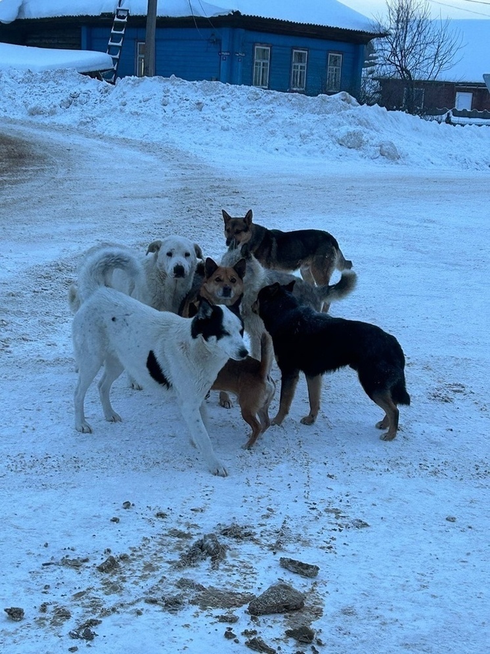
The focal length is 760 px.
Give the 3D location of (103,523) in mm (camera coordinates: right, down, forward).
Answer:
(-780, 1084, 4172)

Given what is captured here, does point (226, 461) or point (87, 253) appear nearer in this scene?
point (226, 461)

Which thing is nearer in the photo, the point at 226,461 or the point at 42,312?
the point at 226,461

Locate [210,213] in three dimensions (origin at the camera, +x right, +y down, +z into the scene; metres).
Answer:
(-0.58, -1.93, 12.83)

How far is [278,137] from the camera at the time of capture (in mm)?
20609

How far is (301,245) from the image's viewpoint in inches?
352

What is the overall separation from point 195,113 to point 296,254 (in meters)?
13.9

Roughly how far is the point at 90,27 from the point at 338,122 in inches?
803

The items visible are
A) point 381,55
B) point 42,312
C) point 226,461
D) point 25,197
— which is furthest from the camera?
point 381,55

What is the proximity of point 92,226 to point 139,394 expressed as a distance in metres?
6.16

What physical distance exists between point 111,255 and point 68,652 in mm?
3331

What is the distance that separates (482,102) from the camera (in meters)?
49.6

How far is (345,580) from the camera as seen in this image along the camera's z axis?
12.3 feet

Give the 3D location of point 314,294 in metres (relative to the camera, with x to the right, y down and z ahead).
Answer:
(0.67, -0.31, 7.23)

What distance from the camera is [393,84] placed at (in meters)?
39.0

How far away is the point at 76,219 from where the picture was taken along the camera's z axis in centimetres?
1227

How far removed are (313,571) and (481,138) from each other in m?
24.5

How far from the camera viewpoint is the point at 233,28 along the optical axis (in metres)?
33.4

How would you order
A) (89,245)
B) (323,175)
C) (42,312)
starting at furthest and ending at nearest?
(323,175)
(89,245)
(42,312)

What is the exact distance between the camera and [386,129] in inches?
899

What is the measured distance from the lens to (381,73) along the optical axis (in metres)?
43.4

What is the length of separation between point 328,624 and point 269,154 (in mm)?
17192

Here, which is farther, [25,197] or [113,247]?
[25,197]
